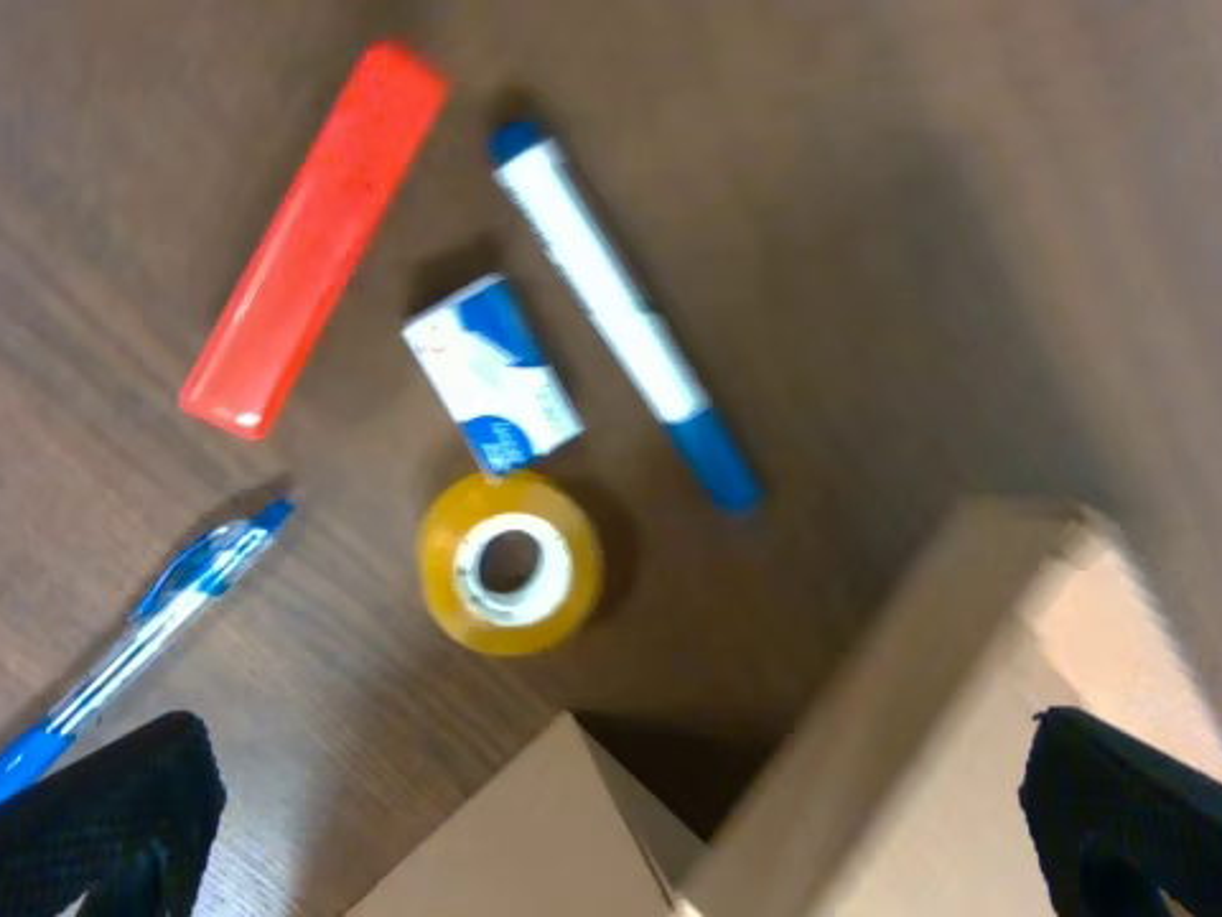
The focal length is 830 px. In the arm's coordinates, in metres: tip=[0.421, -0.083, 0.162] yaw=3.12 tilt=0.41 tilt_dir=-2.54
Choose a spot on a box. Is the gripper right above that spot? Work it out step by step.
Box: at (469, 340)
Going straight down, the gripper lands at: (444, 450)
Offset right in the image ≈ 0.006 m
Offset up in the image ≈ 0.035 m
Image right, in the arm's axes = (cos(yaw), sin(yaw)) = (cos(3.12), sin(3.12)) = (-1.000, 0.022)
Image up, in the arm's axes = (-sin(yaw), cos(yaw)) = (-0.022, -1.000)
Move = offset right × image right + offset up × image up = 0.006 × (-1.000, 0.022) + 0.035 × (-0.022, -1.000) = (-0.007, -0.035) m
Target = tip + move = (0.421, -0.083) + (-0.007, -0.035) = (0.414, -0.118) m
Length of the move = √((-0.007)² + (-0.035)²) = 0.036 m
Lined up (within 0.02 m)? 0.036 ≥ 0.02, so no
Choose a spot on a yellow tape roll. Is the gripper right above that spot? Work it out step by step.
Yellow tape roll: at (515, 622)
Going straight down, the gripper lands at: (444, 450)
Offset right in the image ≈ 0.017 m
Offset up in the image ≈ -0.052 m
Image right, in the arm's axes = (cos(yaw), sin(yaw)) = (cos(3.12), sin(3.12)) = (-1.000, 0.022)
Image up, in the arm's axes = (-sin(yaw), cos(yaw)) = (-0.022, -1.000)
Move = offset right × image right + offset up × image up = 0.017 × (-1.000, 0.022) + (-0.052) × (-0.022, -1.000) = (-0.016, 0.052) m
Target = tip + move = (0.421, -0.083) + (-0.016, 0.052) = (0.405, -0.031) m
Length of the move = √((-0.016)² + 0.052²) = 0.054 m
Lined up (within 0.02 m)? 0.054 ≥ 0.02, so no
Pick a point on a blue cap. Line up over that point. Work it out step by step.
Blue cap: at (701, 436)
Going straight down, the gripper lands at: (444, 450)
Offset right in the image ≈ 0.080 m
Offset up in the image ≈ 0.003 m
Image right, in the arm's axes = (cos(yaw), sin(yaw)) = (cos(3.12), sin(3.12)) = (-1.000, 0.022)
Image up, in the arm's axes = (-sin(yaw), cos(yaw)) = (-0.022, -1.000)
Move = offset right × image right + offset up × image up = 0.080 × (-1.000, 0.022) + 0.003 × (-0.022, -1.000) = (-0.080, -0.001) m
Target = tip + move = (0.421, -0.083) + (-0.080, -0.001) = (0.341, -0.084) m
Length of the move = √((-0.080)² + (-0.001)²) = 0.080 m
Lined up to begin with (within 0.02 m)? 0.080 ≥ 0.02, so no
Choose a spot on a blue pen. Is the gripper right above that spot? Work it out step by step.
Blue pen: at (533, 169)
Going straight down, the gripper lands at: (444, 450)
Offset right in the image ≈ 0.026 m
Offset up in the image ≈ 0.083 m
Image right, in the arm's axes = (cos(yaw), sin(yaw)) = (cos(3.12), sin(3.12)) = (-1.000, 0.022)
Image up, in the arm's axes = (-sin(yaw), cos(yaw)) = (-0.022, -1.000)
Move = offset right × image right + offset up × image up = 0.026 × (-1.000, 0.022) + 0.083 × (-0.022, -1.000) = (-0.028, -0.082) m
Target = tip + move = (0.421, -0.083) + (-0.028, -0.082) = (0.393, -0.165) m
Length of the move = √((-0.028)² + (-0.082)²) = 0.087 m
Lined up (within 0.02 m)? 0.087 ≥ 0.02, so no
